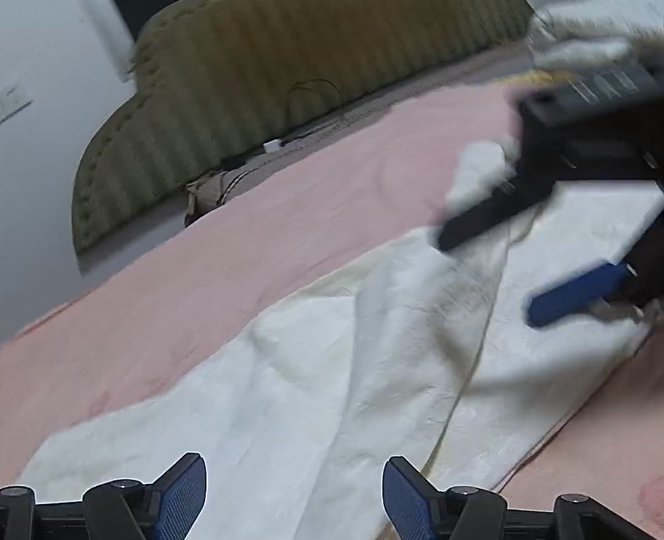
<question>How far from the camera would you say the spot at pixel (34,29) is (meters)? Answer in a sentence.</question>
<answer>The distance from the camera to the spot at pixel (34,29) is 1.277 meters.</answer>
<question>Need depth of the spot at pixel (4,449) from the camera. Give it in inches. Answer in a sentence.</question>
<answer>The spot at pixel (4,449) has a depth from the camera of 13.9 inches.</answer>
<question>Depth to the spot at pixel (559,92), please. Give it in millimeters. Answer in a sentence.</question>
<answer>The spot at pixel (559,92) lies at roughly 167 millimeters from the camera.</answer>
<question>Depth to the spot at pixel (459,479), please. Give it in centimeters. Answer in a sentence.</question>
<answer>From the viewpoint of this photo, the spot at pixel (459,479) is 17.7 centimeters away.</answer>
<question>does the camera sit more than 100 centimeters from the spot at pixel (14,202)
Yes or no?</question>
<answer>Yes.</answer>
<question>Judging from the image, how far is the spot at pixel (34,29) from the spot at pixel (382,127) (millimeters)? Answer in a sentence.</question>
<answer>The real-world distance between the spot at pixel (34,29) and the spot at pixel (382,127) is approximately 1213 millimeters.</answer>
